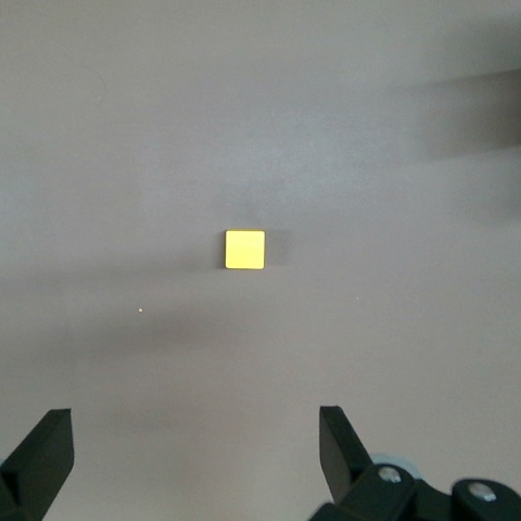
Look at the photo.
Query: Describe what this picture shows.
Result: A small yellow block sits on a plain grey surface, with the black jaws of a gripper visible at the bottom of the frame.
Query: How far must you still advance to be level with the block @ (243, 250)? Roughly is fine. Answer in a sentence.
Result: The forward distance from the fingertips along the gripper's pointing direction to the block @ (243, 250) is 404 mm.
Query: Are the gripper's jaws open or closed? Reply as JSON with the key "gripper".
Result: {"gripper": "open"}
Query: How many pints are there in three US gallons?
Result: 24 pints
Query: Gripper-to-block @ (243, 250) alignment offset, please. Roughly is fine. Answer in a sentence.
Result: Depth aside, aligning with the block @ (243, 250) needs a move of 41 mm right and 29 mm up.
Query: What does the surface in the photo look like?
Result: A plain, smooth grey surface
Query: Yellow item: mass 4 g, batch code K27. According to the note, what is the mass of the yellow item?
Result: 4 g
